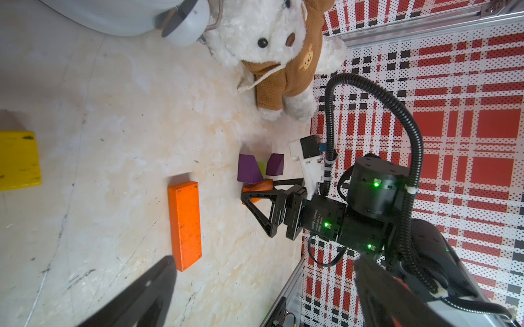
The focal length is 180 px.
The side of the gripper that the orange bar @ (182, 193) is on is the left.
